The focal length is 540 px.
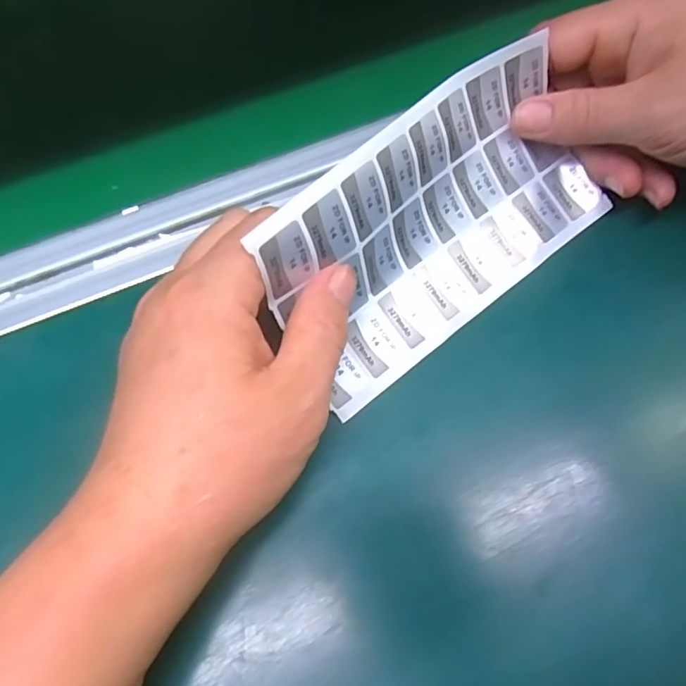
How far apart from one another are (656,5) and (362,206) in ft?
0.45

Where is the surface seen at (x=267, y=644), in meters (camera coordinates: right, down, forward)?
(-0.026, 0.103, 0.186)

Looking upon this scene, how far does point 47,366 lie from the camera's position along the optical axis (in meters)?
0.23

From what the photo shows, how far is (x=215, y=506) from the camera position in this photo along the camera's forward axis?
152mm

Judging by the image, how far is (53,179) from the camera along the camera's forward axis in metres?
0.28

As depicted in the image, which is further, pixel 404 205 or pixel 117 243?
pixel 117 243

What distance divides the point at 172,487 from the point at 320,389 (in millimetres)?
52

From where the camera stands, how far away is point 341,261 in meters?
0.20

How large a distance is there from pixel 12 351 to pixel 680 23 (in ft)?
0.97

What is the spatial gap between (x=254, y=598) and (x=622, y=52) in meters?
0.25

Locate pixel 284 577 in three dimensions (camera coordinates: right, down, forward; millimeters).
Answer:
(-21, 85, 197)

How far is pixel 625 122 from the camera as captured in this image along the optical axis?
0.705 ft

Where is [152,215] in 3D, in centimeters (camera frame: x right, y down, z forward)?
(-9.1, -6.1, 26.1)

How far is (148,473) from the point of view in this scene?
5.85 inches

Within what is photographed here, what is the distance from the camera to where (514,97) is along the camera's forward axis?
0.24 metres

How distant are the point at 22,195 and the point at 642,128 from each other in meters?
0.29

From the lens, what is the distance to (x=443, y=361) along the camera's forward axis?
228 mm

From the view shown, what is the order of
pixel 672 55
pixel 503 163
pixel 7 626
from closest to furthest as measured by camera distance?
pixel 7 626
pixel 672 55
pixel 503 163

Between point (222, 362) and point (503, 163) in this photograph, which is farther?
point (503, 163)

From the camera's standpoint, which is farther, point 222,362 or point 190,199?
point 190,199

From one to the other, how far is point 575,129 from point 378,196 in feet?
0.30

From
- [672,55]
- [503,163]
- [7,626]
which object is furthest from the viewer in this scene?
[503,163]

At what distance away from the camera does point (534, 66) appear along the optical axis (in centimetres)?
23.0
